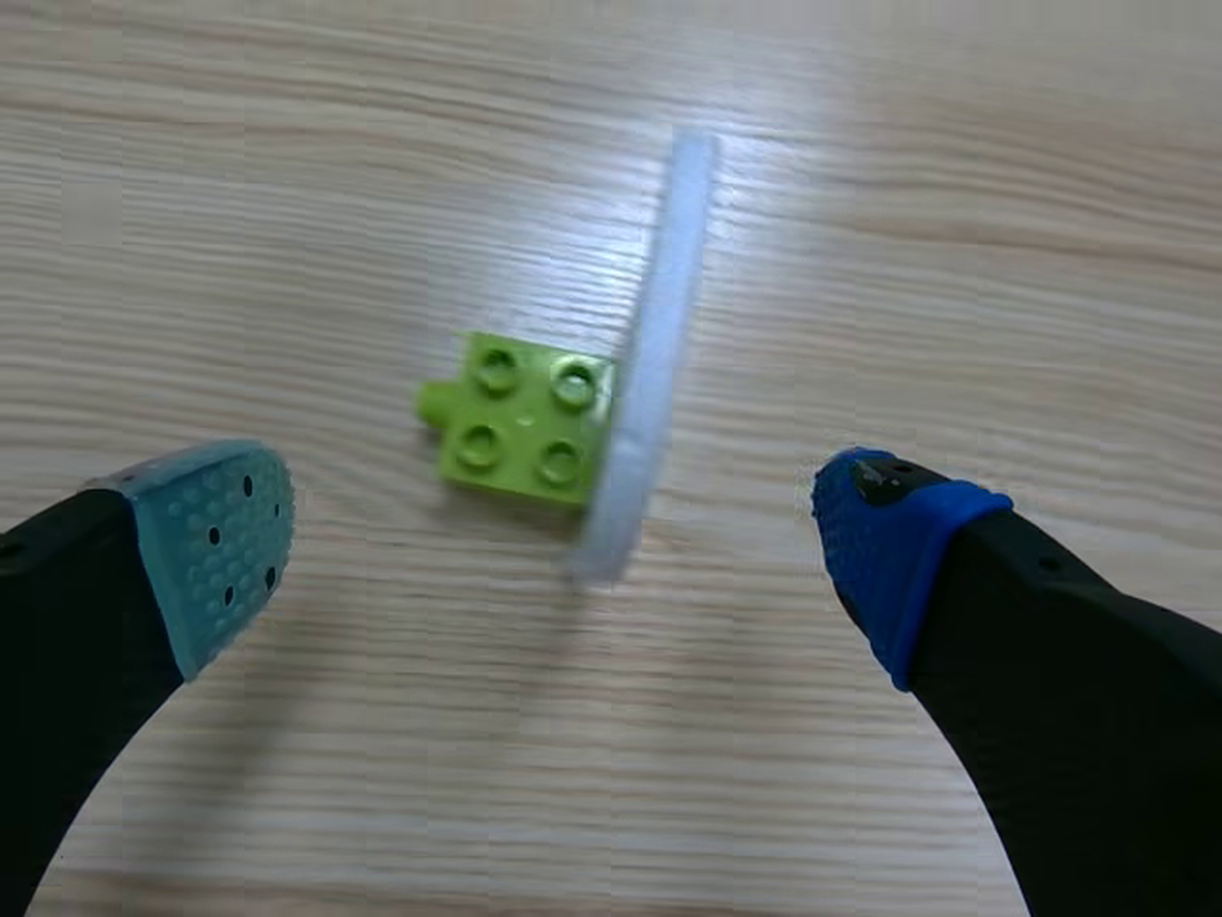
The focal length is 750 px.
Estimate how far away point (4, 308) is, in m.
0.170
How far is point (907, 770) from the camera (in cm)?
17.6
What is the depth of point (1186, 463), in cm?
19.8
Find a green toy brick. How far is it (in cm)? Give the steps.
Pixel: (524, 411)
Edges: (418, 397), (602, 434)
Size in pixels = √((602 - 418)² + (434 - 397)²) = 188 px
Actual size ≈ 4.0 cm
Distance from the camera = focal length × actual size / size in pixels = 750 × 4.0 / 188 = 16.0 cm
